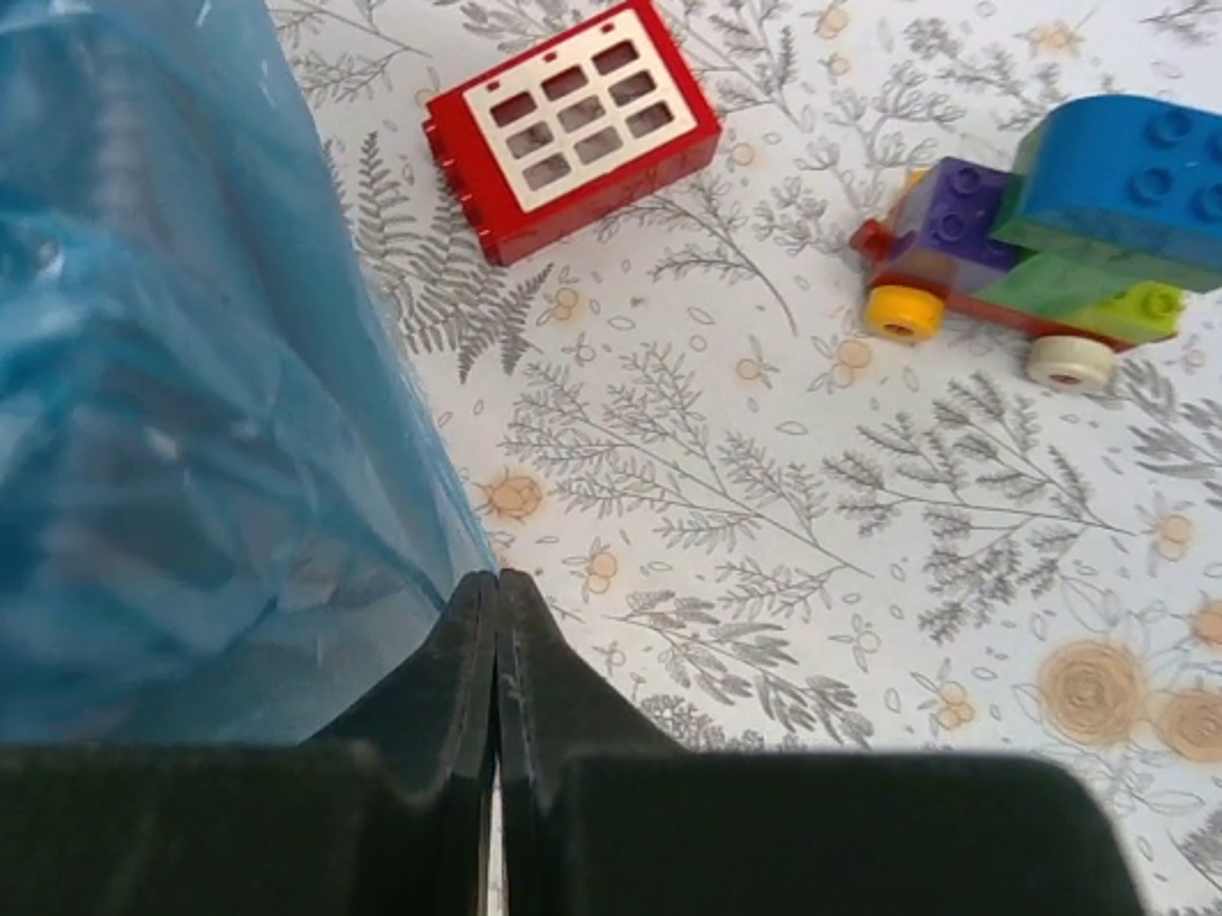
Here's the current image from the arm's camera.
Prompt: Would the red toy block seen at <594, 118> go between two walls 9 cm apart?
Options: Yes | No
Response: Yes

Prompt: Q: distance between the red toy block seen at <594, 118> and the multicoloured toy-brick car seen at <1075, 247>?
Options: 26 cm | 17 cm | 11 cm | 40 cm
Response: 17 cm

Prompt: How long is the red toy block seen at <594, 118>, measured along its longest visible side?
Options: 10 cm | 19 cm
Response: 10 cm

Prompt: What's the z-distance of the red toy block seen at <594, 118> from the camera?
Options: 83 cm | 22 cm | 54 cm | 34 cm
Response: 34 cm

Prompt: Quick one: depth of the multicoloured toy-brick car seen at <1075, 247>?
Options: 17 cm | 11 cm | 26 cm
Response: 26 cm

